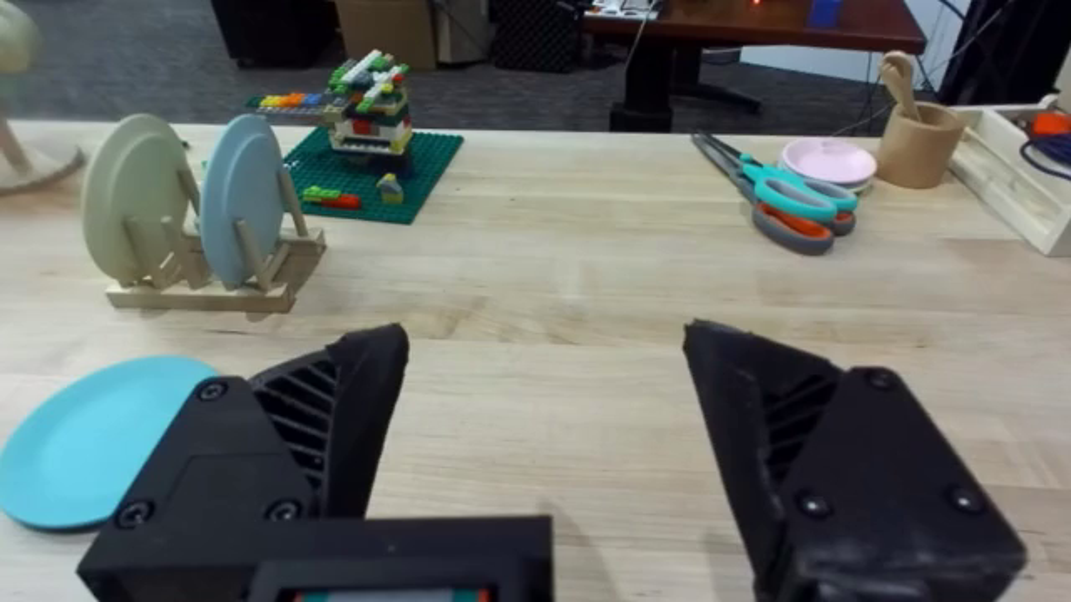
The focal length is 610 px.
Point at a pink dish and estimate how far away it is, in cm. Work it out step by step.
Pixel: (829, 161)
Opposite edges: (785, 146), (874, 173)
Size in pixels = sqrt((874 - 785)^2 + (173 - 146)^2) = 93 px
Physical size ≈ 7.7 cm
Distance = focal length * physical size / size in pixels = 610 * 7.7 / 93 = 50.5 cm
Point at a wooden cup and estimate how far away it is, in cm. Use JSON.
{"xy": [919, 141], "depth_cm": 51.9}
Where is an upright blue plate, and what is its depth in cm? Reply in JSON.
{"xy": [243, 199], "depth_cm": 39.0}
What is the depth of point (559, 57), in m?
2.951
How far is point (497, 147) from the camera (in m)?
0.613
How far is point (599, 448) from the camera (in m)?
0.337
